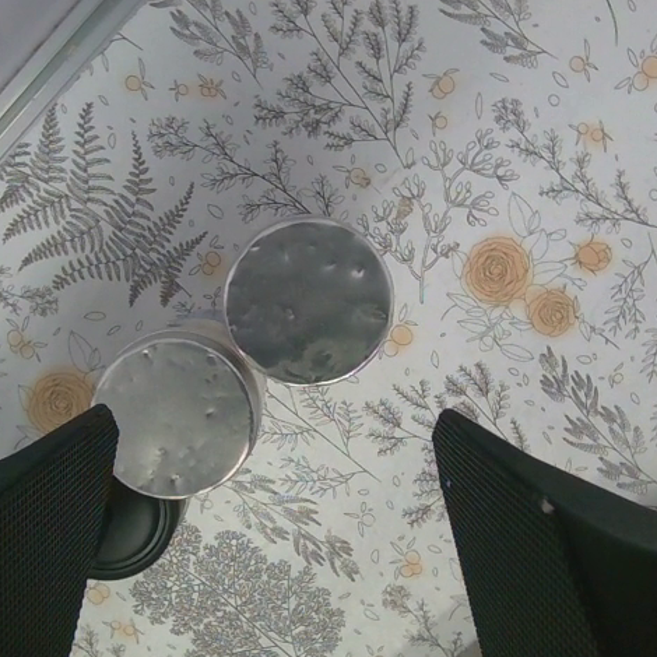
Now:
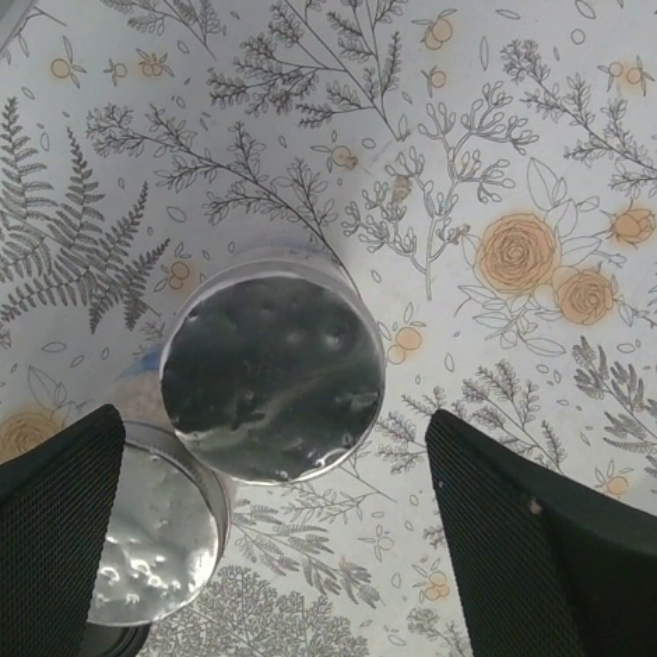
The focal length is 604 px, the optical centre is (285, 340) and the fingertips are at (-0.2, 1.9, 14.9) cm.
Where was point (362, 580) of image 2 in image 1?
[345, 554]
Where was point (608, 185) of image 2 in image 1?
[574, 220]
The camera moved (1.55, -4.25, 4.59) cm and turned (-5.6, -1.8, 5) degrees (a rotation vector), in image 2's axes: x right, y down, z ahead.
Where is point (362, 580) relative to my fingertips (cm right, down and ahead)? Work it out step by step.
Same point in image 1: (345, 554)
Lens distortion: small
Without the rotation = (345, 554) rotated by (5.6, 1.8, -5) degrees = (378, 484)
Parallax in y = 484 − 580 = -96 px
Pixels from centre = 484 − 340 = 144 px
Depth = (focal length × move down − pixels from centre × move ahead) / parallax = (604 × (-4.25) − 144 × 4.59) / (-96) = (-2567 − 660.96) / (-96) = -3227.96 / (-96) = 33.6 cm
Right of the camera = (x − centre x) × depth / focal length = (362 − 285) × 33.6 / 604 = 4.3 cm
Down from the camera = (y − centre y) × depth / focal length = (580 − 340) × 33.6 / 604 = 13.4 cm
From the fingertips = (right, down, depth) − fingertips = (4.3, 13.4, 33.6) − (-0.2, 1.9, 14.9) = (4.5, 11.5, 18.7) cm
Is that point where the fingertips would close? no
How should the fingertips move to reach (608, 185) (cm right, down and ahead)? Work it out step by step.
Same point in image 1: (574, 220)
Lens distortion: small
Without the rotation = (574, 220) rotated by (5.6, 1.8, -5) degrees = (591, 128)
Parallax in y = 128 − 185 = -57 px
Pixels from centre = 128 − 340 = -212 px
Depth = (focal length × move down − pixels from centre × move ahead) / parallax = (604 × (-4.25) − (-212) × 4.59) / (-57) = (-2567 − (-973.08)) / (-57) = -1593.92 / (-57) = 28.0 cm
Right of the camera ≈ 15.1 cm
Down from the camera ≈ -7.3 cm
From the fingertips = (right, down, depth) − fingertips = (15.1, -7.3, 28.0) − (-0.2, 1.9, 14.9) = (15.3, -9.2, 13.1) cm
Is that point where the fingertips would close? no
